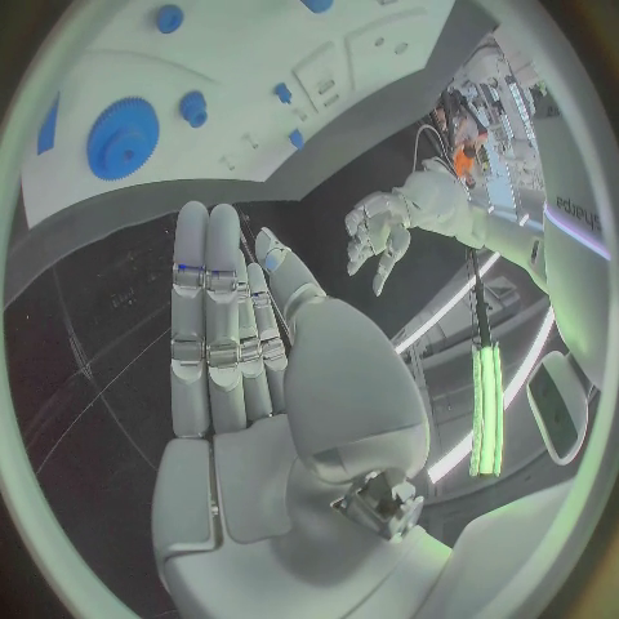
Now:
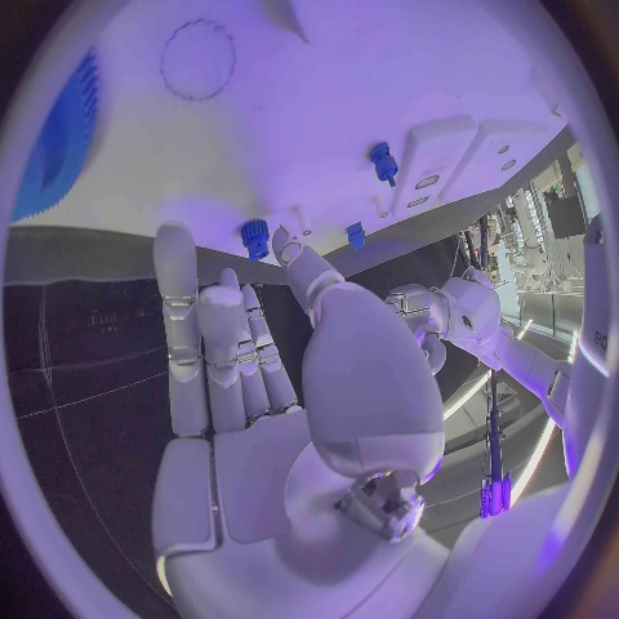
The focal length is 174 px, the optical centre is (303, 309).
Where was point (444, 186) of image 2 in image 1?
[349, 83]
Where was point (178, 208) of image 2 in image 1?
[183, 157]
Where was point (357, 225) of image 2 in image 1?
[296, 131]
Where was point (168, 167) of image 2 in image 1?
[179, 139]
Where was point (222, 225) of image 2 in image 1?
[206, 159]
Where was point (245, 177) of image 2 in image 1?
[213, 130]
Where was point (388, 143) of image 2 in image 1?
[283, 81]
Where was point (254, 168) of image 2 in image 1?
[216, 125]
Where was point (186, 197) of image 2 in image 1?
[187, 150]
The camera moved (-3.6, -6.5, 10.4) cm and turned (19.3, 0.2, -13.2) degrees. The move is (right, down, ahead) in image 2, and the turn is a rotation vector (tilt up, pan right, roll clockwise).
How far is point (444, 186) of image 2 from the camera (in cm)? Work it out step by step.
Match in image 1: (349, 83)
Lens distortion: too large to triangulate
Depth by eye ≈ 13.4 cm
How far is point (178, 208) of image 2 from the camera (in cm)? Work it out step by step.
Match in image 1: (183, 157)
Lens distortion: too large to triangulate
Depth by eye ≈ 7.8 cm
